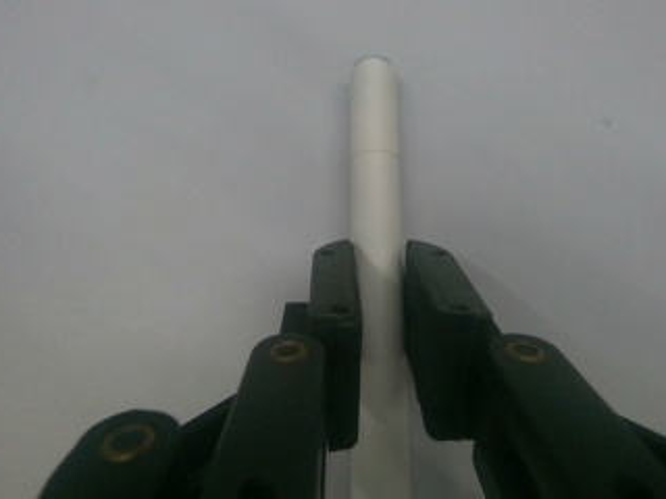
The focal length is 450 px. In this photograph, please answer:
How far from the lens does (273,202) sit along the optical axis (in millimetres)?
123

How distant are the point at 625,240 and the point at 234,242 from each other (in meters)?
0.101

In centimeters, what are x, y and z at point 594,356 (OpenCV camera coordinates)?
(6.3, 2.6, 10.9)

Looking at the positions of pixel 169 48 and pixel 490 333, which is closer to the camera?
pixel 490 333

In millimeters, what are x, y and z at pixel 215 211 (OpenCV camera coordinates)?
(-32, -10, 123)

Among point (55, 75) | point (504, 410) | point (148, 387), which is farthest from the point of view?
point (55, 75)

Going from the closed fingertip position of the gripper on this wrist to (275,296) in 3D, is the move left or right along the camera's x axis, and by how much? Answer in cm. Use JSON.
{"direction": "left", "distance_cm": 2.2}

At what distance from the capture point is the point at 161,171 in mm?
126

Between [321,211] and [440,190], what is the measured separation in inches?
1.27

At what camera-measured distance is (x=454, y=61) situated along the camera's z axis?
0.431ft

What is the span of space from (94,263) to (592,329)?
0.129 meters

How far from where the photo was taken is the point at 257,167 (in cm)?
12.5

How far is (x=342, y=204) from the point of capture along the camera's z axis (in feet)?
0.399

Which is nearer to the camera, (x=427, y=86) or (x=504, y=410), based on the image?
(x=504, y=410)

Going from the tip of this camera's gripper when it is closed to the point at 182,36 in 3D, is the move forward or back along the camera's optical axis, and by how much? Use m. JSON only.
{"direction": "forward", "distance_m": 0.025}

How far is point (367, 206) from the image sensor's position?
9.2 centimetres

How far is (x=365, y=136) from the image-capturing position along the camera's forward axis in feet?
0.314

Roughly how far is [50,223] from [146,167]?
0.030 meters

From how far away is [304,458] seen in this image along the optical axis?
4.8 centimetres

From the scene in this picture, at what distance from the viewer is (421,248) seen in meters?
0.089

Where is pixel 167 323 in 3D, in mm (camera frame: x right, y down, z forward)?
(-42, 19, 115)

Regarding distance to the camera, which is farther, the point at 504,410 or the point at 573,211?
the point at 573,211

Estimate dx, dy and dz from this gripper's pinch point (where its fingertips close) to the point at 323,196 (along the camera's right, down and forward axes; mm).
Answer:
(-10, -21, 10)

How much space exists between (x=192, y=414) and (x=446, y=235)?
78 millimetres

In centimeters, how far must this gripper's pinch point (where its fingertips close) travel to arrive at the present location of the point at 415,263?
2.9

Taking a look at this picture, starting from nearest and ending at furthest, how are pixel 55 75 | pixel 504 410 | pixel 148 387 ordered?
1. pixel 504 410
2. pixel 148 387
3. pixel 55 75

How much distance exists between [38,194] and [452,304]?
11.8cm
